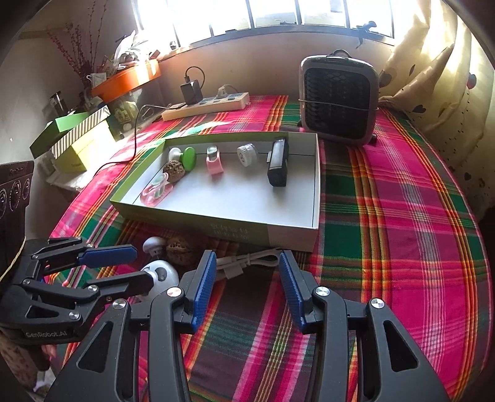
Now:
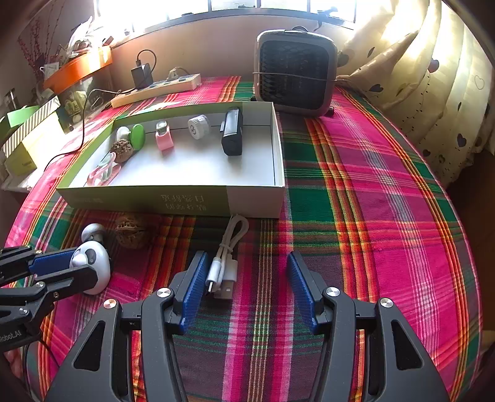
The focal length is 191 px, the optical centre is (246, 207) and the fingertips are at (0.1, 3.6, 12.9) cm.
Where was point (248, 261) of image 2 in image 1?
[279, 288]
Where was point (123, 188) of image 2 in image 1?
[177, 213]
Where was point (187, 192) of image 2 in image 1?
[233, 225]
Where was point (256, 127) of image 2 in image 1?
[300, 157]
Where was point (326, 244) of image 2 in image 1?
[350, 280]
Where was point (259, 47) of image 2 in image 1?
[303, 73]
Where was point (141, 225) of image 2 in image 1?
[190, 247]
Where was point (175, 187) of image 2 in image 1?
[223, 220]
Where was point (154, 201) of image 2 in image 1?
[203, 226]
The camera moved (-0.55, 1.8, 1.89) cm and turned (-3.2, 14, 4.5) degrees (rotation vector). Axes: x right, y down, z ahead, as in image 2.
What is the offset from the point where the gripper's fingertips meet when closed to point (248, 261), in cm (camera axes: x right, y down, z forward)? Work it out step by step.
Same point in image 1: (279, 288)
Lens distortion: too large to triangulate
Depth by eye ≈ 12.7 cm
Right of the camera = (x - centre x) × depth / focal length = (248 - 246) × 12.7 / 191 = 0.1 cm
Down from the camera = (y - centre y) × depth / focal length = (261 - 207) × 12.7 / 191 = 3.6 cm
Offset = (right, down, depth) - fingertips = (0.1, 3.6, 12.7) - (0.1, 3.6, 12.9) = (0.0, 0.0, -0.2) cm
Would closing now pinch that exact spot? yes
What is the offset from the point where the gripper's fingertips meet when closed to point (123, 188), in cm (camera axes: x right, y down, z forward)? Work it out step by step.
Same point in image 1: (177, 213)
Lens distortion: too large to triangulate
Depth by eye ≈ 12.5 cm
Right of the camera ≈ -9.4 cm
Down from the camera ≈ -1.5 cm
Offset = (right, down, depth) - fingertips = (-9.4, -1.5, 12.5) - (0.1, 3.6, 12.9) = (-9.5, -5.1, -0.4) cm
Would closing now pinch that exact spot? no
